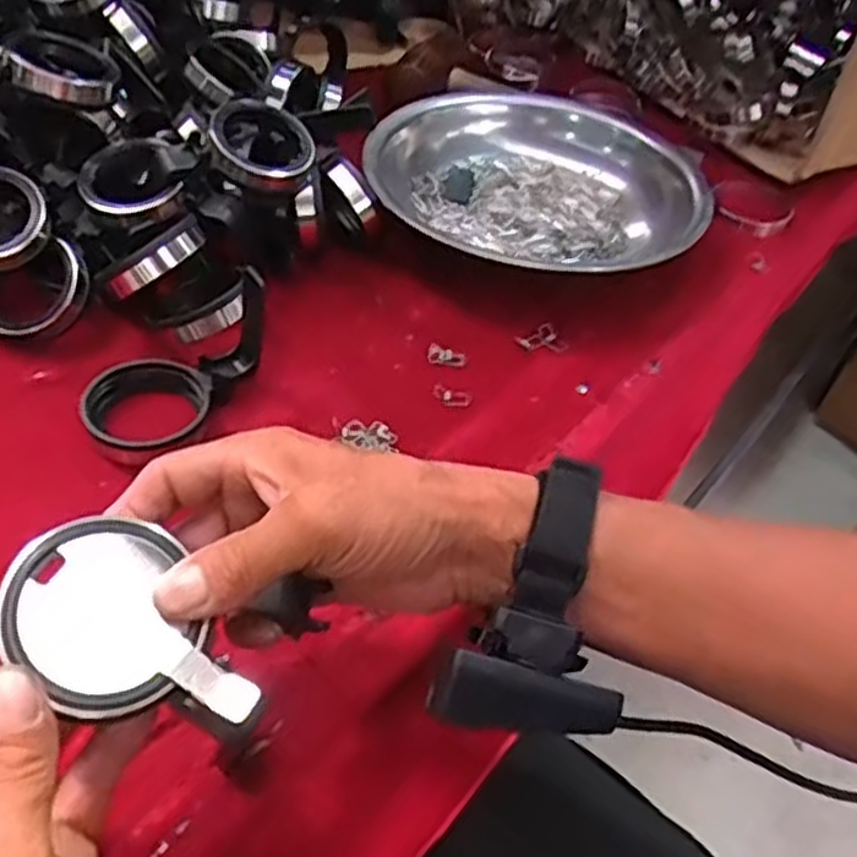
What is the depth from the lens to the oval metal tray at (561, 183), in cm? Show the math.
Edges: (362, 147), (712, 216)
Physical size across the view ~ 26.1 cm
Apparent size = sqrt((712 - 362)**2 + (216 - 147)**2) = 357 px
Focal length ~ 850 px
Distance from the camera = focal length * physical size / apparent size = 850 * 26.1 / 357 = 62.1 cm
